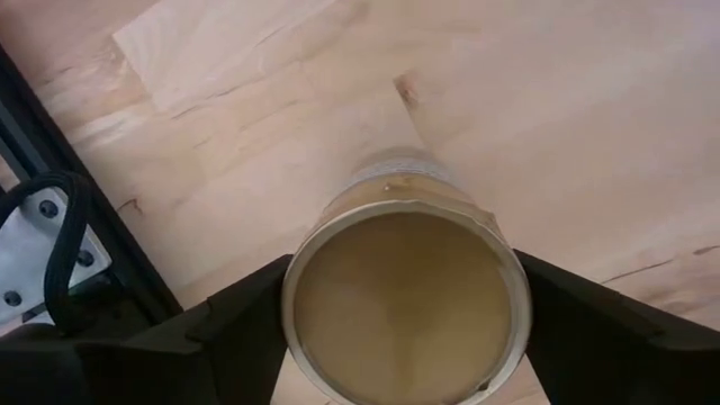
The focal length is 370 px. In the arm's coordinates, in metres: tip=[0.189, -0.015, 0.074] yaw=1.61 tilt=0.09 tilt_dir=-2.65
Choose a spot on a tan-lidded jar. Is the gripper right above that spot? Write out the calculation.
Tan-lidded jar: at (406, 293)
Going straight down, the gripper lands at: (396, 269)
Offset right in the picture ≈ 0.001 m
Offset up in the picture ≈ 0.003 m
Picture right, in the arm's axes = (cos(yaw), sin(yaw)) = (cos(1.61), sin(1.61)) = (-0.039, 0.999)
Picture up, in the arm's axes = (-sin(yaw), cos(yaw)) = (-0.999, -0.039)
Move = offset right * picture right + offset up * picture up = 0.001 * (-0.039, 0.999) + 0.003 * (-0.999, -0.039) = (-0.003, 0.001) m
Target = tip + move = (0.189, -0.015) + (-0.003, 0.001) = (0.186, -0.014) m
Length of the move = sqrt((-0.003)^2 + 0.001^2) = 0.003 m
Lined up (within 0.02 m)? 0.003 < 0.02, so yes
